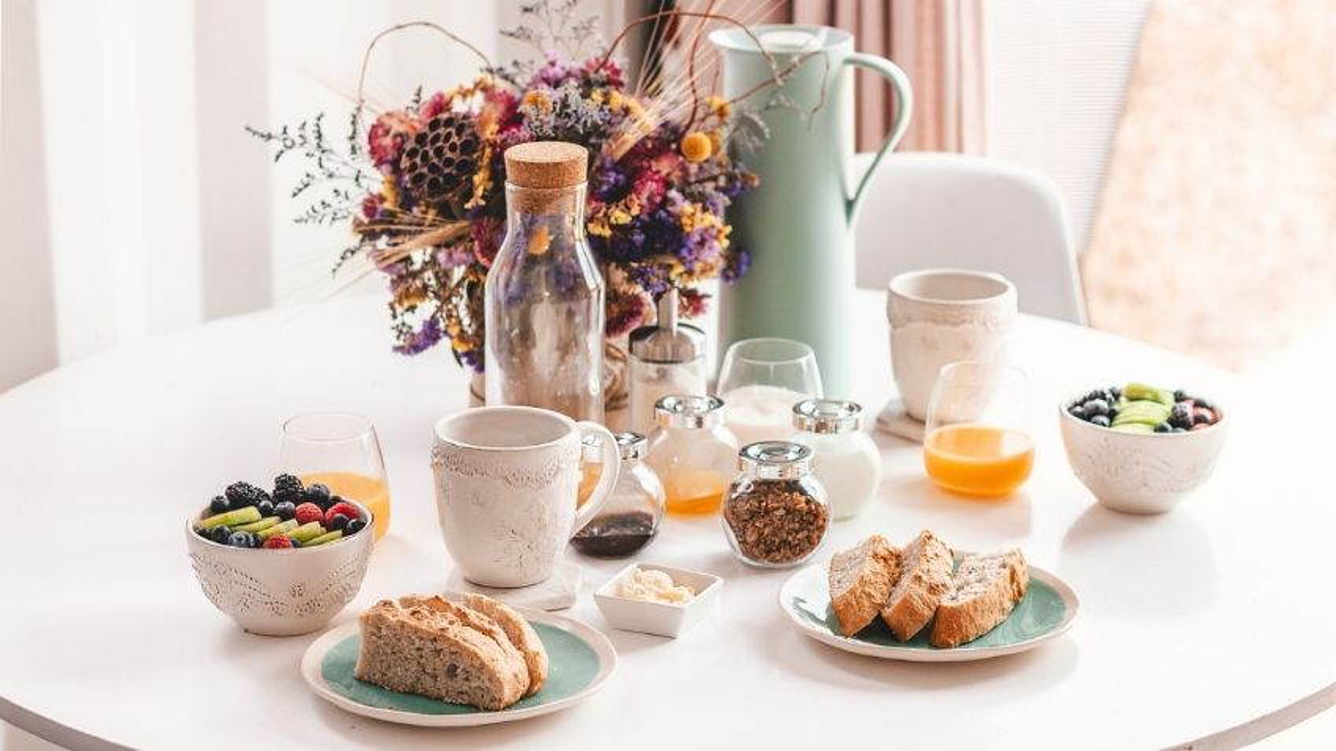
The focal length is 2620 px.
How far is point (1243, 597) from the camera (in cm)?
181.4
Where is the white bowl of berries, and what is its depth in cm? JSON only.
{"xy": [281, 554], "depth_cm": 170.7}
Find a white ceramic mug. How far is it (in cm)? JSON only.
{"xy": [514, 490], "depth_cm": 176.9}
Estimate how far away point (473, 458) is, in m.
1.766
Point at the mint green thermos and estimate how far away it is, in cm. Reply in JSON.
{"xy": [801, 189], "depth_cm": 212.6}
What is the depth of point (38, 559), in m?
1.866
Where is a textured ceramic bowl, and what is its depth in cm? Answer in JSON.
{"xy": [281, 580], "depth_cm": 171.2}
